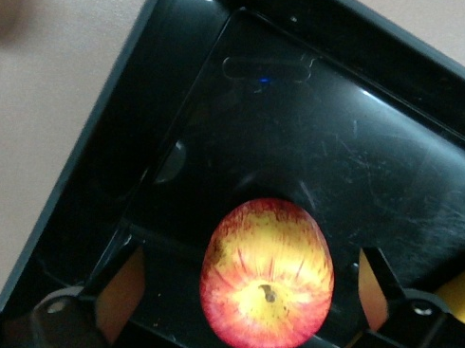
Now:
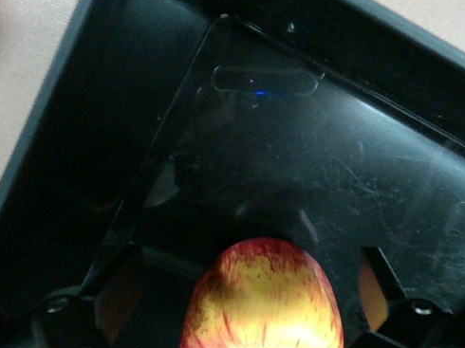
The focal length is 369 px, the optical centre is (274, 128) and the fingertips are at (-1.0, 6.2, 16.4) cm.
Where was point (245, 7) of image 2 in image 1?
[258, 0]
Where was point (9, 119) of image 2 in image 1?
[53, 92]
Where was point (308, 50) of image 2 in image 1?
[312, 40]
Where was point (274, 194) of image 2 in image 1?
[279, 163]
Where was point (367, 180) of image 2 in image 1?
[359, 153]
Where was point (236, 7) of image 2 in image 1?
[251, 0]
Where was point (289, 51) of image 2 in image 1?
[294, 42]
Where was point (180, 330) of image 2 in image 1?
[200, 268]
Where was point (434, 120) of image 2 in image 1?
[416, 103]
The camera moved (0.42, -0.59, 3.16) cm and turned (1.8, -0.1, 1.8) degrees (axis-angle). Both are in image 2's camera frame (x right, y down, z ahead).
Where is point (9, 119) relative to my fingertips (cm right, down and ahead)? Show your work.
In image 1: (53, 92)
Lens distortion: small
Without the rotation = (53, 92) rotated by (-1.8, 0.1, -1.8) degrees = (54, 111)
Parallax in x = 54 − 9 = 45 px
Pixels from centre = 54 − 274 = -220 px
Depth = (focal length × move right − pixels from centre × move ahead) ÷ parallax = (369 × 0.42 − (-220) × 3.16) ÷ 45 = (154.98 − (-695.2)) ÷ 45 = 850.18 ÷ 45 = 18.9 cm
Right of the camera ≈ -13.8 cm
Down from the camera ≈ -0.4 cm
From the fingertips = (right, down, depth) − fingertips = (-13.8, -0.4, 18.9) − (-1.0, 6.2, 16.4) = (-12.8, -6.6, 2.5) cm
Would closing now pinch that exact spot? no
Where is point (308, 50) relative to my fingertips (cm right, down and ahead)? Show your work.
In image 1: (312, 40)
Lens distortion: small
Without the rotation = (312, 40) rotated by (-1.8, 0.1, -1.8) degrees = (310, 51)
Parallax in x = 310 − 308 = 2 px, too small to triangulate
Estimated depth ≈ 17.1 cm
Right of the camera = (x − centre x) × depth ÷ focal length = (308 − 274) × 17.1 ÷ 369 = 1.6 cm
Down from the camera = (y − centre y) × depth ÷ focal length = (50 − 128) × 17.1 ÷ 369 = -3.6 cm
From the fingertips = (right, down, depth) − fingertips = (1.6, -3.6, 17.1) − (-1.0, 6.2, 16.4) = (2.6, -9.8, 0.7) cm
Would closing now pinch that exact spot? no
